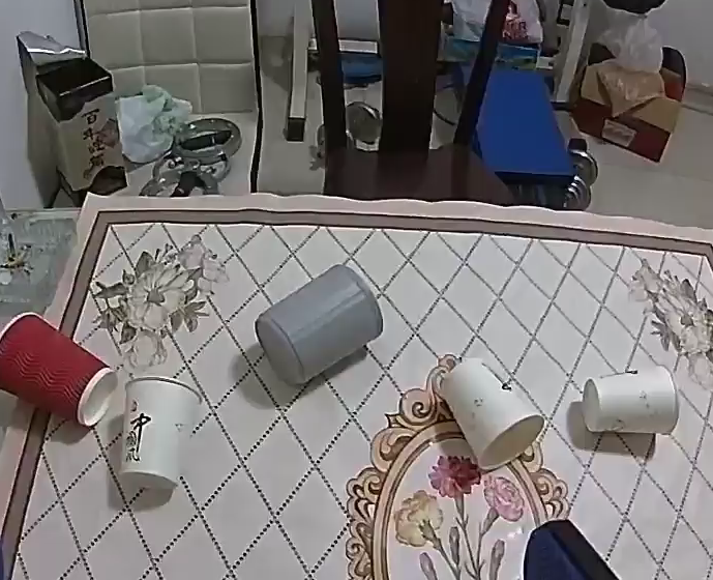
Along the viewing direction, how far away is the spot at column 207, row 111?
1434 millimetres
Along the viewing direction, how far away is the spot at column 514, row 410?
545 millimetres
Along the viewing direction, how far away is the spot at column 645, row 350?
687 millimetres
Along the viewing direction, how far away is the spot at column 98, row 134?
1121 millimetres
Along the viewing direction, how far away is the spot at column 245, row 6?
1295 millimetres
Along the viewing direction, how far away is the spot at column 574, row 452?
597 millimetres
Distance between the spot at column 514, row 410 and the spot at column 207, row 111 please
1143 millimetres
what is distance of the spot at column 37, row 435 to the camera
557 millimetres
